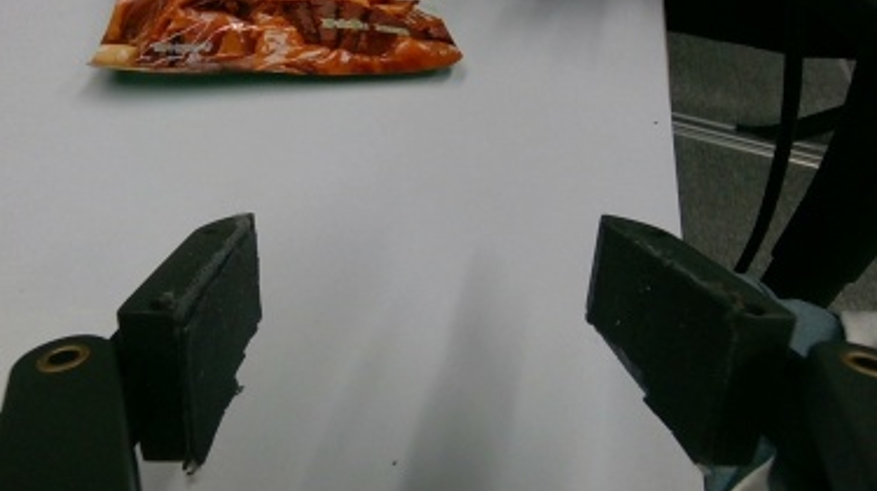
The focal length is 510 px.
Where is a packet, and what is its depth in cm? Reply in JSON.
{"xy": [244, 3], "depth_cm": 24.0}
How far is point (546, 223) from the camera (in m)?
0.174
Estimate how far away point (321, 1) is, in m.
0.248
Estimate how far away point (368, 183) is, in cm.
18.3
